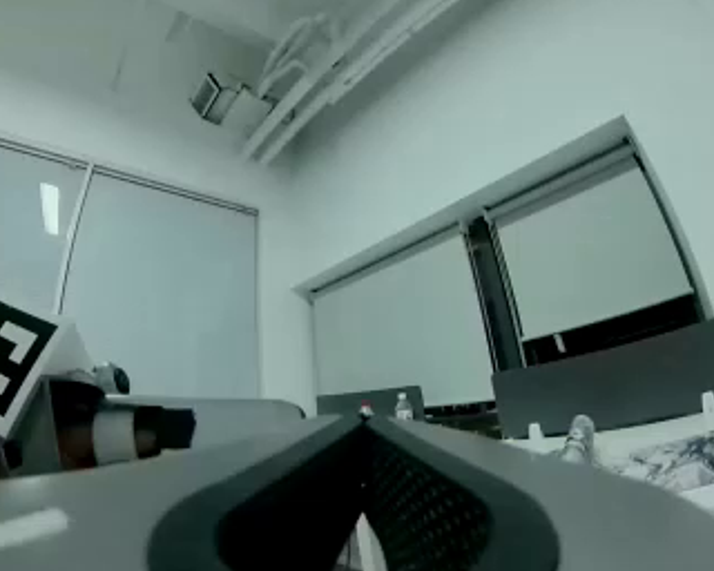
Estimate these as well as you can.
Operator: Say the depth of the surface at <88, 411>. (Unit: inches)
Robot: 4.9 inches
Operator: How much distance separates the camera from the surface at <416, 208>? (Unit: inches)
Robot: 62.9 inches
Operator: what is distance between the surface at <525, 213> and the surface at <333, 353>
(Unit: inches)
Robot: 55.5 inches
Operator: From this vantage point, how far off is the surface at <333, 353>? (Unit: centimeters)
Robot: 215.2 centimeters
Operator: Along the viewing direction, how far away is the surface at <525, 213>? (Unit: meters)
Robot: 1.373 meters
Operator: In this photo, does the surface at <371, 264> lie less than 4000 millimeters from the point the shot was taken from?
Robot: Yes
